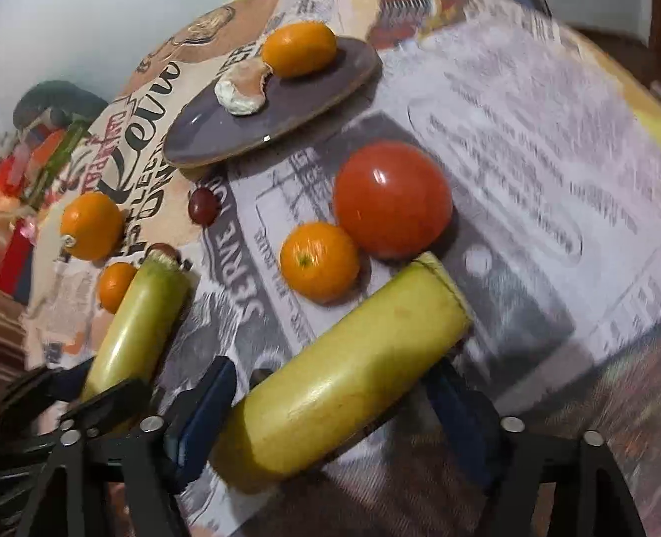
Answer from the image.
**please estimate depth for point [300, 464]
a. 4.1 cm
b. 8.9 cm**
b. 8.9 cm

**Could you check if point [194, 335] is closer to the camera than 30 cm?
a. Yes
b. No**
a. Yes

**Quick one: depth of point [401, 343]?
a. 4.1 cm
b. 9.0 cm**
b. 9.0 cm

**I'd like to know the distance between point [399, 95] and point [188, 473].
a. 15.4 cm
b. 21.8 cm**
b. 21.8 cm

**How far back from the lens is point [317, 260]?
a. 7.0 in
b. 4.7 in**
b. 4.7 in

